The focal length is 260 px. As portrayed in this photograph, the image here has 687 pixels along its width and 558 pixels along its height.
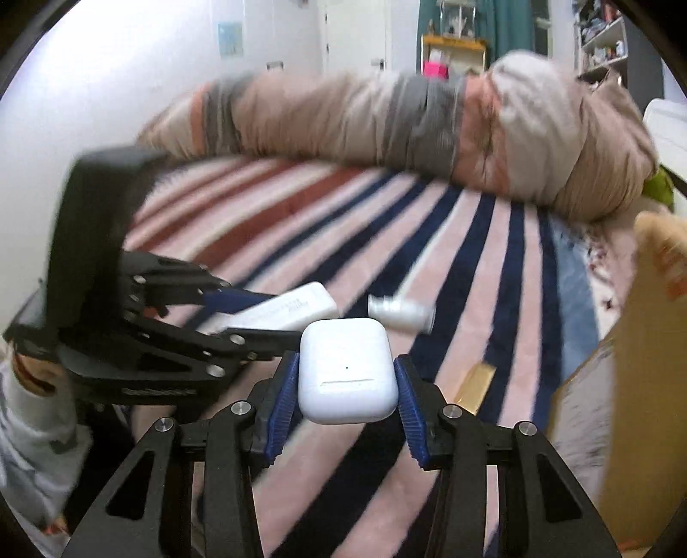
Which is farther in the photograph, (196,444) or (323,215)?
(323,215)

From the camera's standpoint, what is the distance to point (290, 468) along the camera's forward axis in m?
0.151

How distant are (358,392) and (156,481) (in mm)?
77

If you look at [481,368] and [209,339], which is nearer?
[209,339]

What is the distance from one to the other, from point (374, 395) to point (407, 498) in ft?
0.356

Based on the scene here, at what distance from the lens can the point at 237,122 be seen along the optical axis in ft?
1.845

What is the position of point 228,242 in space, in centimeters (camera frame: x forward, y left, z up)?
(34.2, 16.1, 7.1)

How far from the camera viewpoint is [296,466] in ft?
0.499

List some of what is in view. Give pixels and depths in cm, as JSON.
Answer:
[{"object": "long case", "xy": [284, 313], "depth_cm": 16.9}, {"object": "rolled duvet", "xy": [408, 129], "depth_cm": 43.8}, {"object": "white earbud case", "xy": [347, 374], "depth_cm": 10.2}, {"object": "small white bottle", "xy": [402, 313], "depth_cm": 22.9}, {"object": "gold bar", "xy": [475, 382], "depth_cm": 17.9}]

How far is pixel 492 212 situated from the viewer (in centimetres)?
41.4

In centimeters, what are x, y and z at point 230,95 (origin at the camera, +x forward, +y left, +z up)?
(51.4, 30.4, 53.2)

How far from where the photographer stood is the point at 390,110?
43.0 cm

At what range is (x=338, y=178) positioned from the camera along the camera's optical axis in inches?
19.90

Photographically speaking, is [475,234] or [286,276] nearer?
[286,276]

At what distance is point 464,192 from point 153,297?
0.543 meters

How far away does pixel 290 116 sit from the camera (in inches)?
19.70

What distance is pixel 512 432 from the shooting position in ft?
0.212

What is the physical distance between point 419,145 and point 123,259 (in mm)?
518
